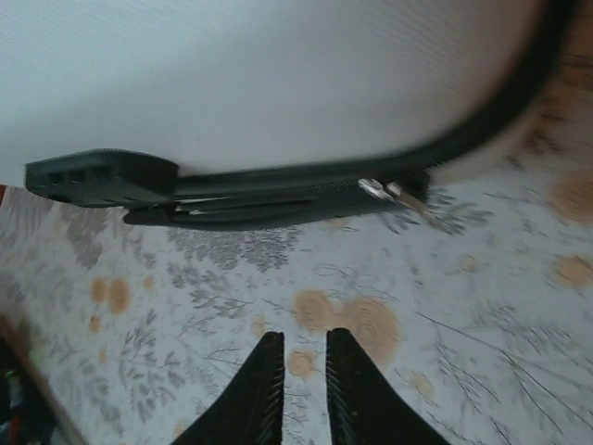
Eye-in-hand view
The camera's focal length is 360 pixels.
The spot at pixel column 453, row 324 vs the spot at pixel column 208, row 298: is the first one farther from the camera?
no
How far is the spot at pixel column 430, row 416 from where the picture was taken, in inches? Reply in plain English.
Along the camera's viewing axis, the spot at pixel column 430, row 416 is 8.2 inches out.
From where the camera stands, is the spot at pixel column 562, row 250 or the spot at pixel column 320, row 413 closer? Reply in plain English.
Between the spot at pixel column 562, row 250 and the spot at pixel column 320, row 413, the one closer to the camera is the spot at pixel column 562, row 250.
